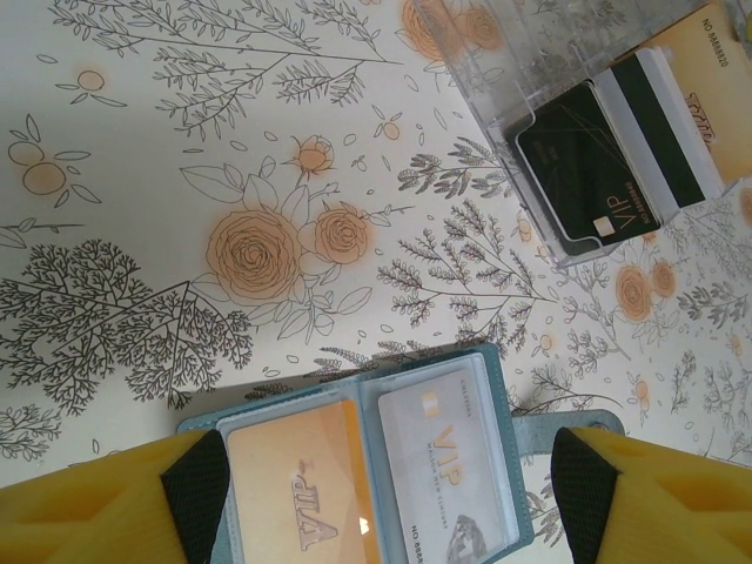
Q1. If a vertical line swept across the image from left to right, which would it hit last: the white card at x=452, y=463 or the tan card at x=294, y=499?
A1. the white card

Q2. If the white card at x=452, y=463 were slid straight toward the tan card at x=294, y=499, would it move right or left across the image?
A2. left

Q3. Left or right: which direction should I push the open teal card holder at x=503, y=411 to close its gap with the photo's centre line?
A3. left

Q4. Would you need to subtract from the open teal card holder at x=503, y=411's x-coordinate to reach the centre's x?
A4. yes

